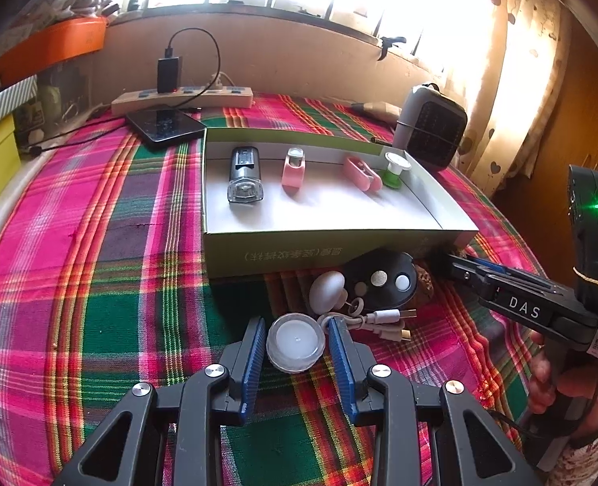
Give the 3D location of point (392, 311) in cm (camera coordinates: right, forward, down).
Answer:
(5.3, 13.1, 3.9)

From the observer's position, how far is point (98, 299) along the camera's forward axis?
0.107 metres

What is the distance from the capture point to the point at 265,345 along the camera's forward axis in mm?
110

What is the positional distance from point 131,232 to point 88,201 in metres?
0.071

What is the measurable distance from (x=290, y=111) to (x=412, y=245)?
0.351 metres

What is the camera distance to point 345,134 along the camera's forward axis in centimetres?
37.9

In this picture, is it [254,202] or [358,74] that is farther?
[358,74]

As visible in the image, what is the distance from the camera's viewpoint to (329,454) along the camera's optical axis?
0.084 metres

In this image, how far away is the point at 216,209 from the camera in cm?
17.7

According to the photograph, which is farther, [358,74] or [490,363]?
[358,74]

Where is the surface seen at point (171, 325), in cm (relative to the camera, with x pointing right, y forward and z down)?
(-6.7, 11.2, 4.2)

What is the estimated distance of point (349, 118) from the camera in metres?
0.478

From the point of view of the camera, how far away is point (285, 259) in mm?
143

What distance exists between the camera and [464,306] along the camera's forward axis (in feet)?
0.562

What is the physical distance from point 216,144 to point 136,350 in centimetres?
19.1

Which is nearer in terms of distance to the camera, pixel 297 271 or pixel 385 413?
pixel 385 413

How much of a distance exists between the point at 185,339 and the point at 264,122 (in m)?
0.310

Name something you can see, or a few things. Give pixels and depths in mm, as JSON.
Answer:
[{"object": "beige power strip", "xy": [183, 98], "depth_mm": 326}, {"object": "black charger", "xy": [169, 74], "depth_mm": 303}]
